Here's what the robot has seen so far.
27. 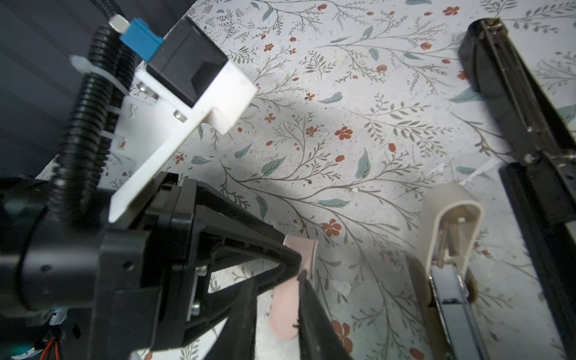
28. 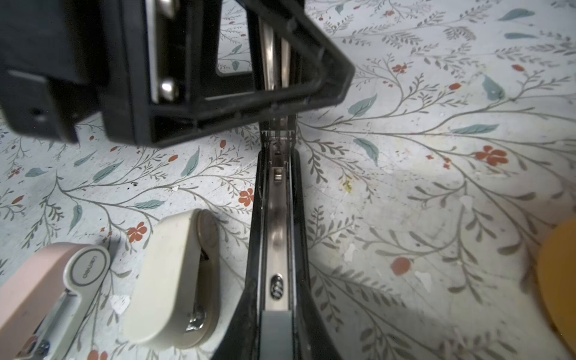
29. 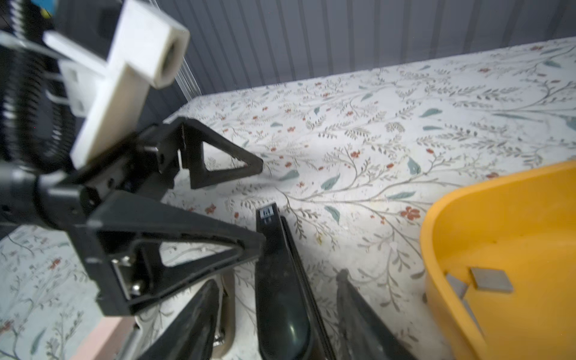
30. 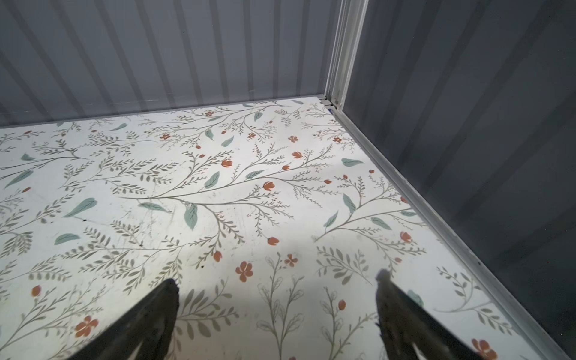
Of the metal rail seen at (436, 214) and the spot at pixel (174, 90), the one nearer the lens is the metal rail seen at (436, 214).
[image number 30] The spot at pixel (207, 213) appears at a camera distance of 23.6 centimeters.
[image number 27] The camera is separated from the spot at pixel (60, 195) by 8.2 centimeters.
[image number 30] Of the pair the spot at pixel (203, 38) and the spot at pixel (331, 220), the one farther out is the spot at pixel (203, 38).
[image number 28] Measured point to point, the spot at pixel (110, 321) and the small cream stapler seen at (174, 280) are 7.6 centimeters apart.
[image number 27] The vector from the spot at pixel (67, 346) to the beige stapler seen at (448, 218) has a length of 34.2 centimeters.
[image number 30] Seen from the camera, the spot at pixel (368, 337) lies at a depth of 16.0 centimeters.
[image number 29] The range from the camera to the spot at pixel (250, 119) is 47.5 centimeters.
